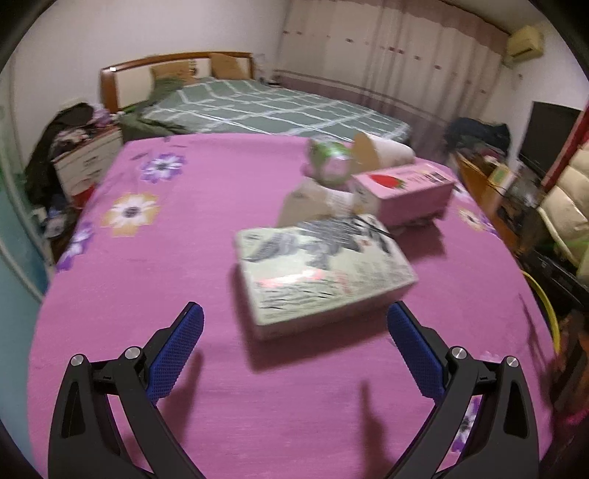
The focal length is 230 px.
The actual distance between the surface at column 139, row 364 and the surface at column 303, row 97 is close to 2.26 meters.
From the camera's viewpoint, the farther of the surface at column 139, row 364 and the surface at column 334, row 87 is the surface at column 334, row 87.
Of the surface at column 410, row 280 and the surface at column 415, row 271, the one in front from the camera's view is the surface at column 410, row 280.
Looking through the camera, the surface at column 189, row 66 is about 1.54 meters away.
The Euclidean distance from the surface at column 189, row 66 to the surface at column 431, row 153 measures 2.90 meters.
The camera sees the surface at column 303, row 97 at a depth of 1.82 meters.
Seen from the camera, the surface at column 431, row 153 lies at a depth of 2.28 meters.
